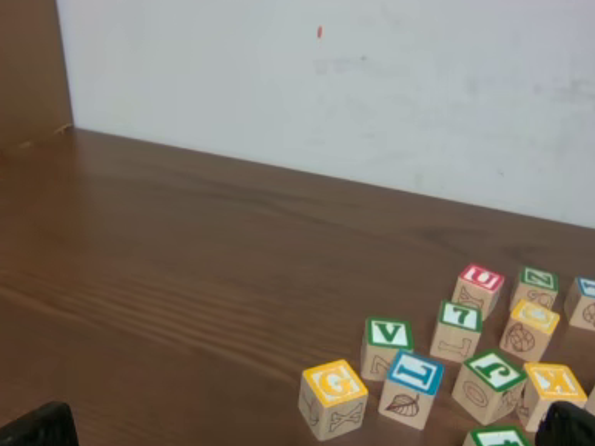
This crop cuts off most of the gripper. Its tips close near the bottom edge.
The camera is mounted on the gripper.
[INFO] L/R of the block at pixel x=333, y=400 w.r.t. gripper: right
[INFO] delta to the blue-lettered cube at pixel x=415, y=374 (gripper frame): right 7 cm, down 13 cm, forward 17 cm
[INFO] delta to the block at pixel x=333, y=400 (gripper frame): right 2 cm, down 13 cm, forward 15 cm
